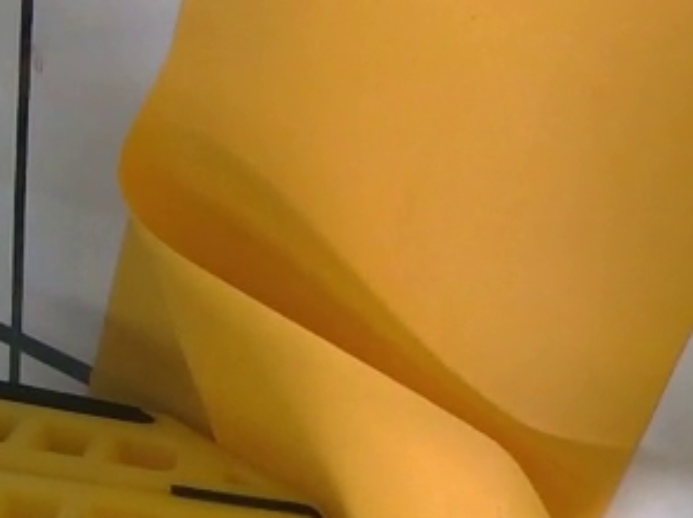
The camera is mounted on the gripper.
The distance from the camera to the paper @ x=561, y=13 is 4 inches.
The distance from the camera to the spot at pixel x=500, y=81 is 4 inches.
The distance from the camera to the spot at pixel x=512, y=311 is 5 inches.
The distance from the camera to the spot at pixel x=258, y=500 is 5 inches.
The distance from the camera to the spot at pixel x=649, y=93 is 4 inches.
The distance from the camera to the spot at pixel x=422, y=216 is 5 inches.
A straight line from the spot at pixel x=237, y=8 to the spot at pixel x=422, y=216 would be 2 inches long.
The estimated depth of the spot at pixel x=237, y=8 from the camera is 6 inches.
